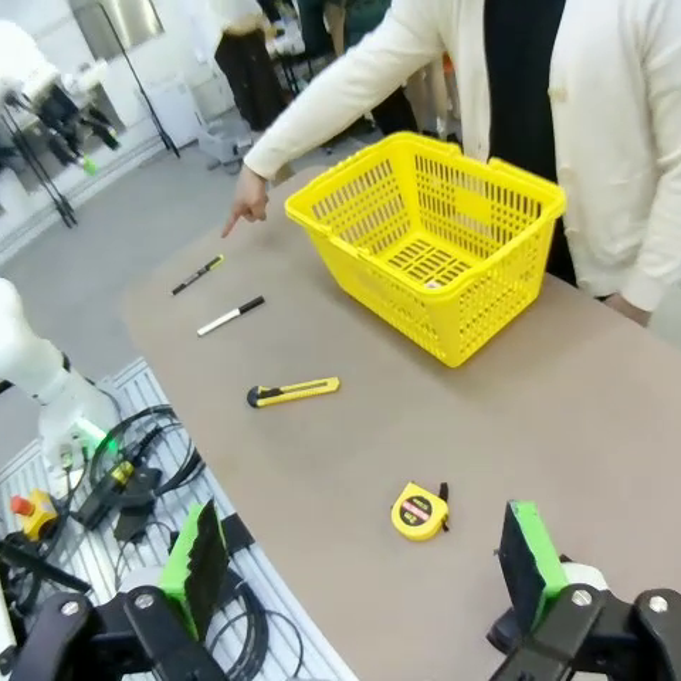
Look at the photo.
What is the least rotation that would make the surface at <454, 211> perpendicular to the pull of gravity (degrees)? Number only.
83
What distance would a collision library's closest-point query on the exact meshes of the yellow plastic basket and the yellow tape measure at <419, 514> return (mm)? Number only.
151
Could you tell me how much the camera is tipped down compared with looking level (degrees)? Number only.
45
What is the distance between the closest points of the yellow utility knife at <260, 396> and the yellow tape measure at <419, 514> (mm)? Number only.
199
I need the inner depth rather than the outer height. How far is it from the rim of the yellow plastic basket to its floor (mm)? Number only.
182
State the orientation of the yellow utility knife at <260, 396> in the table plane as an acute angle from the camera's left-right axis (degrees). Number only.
3
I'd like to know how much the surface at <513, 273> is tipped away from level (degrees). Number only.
80
